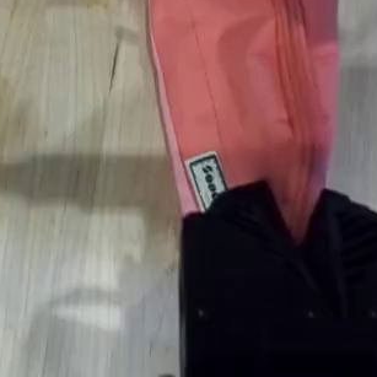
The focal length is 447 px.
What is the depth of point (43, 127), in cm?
26.5
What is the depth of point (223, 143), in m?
0.200
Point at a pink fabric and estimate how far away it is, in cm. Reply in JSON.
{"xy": [243, 70], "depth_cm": 19.6}
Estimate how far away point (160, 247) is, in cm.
26.1
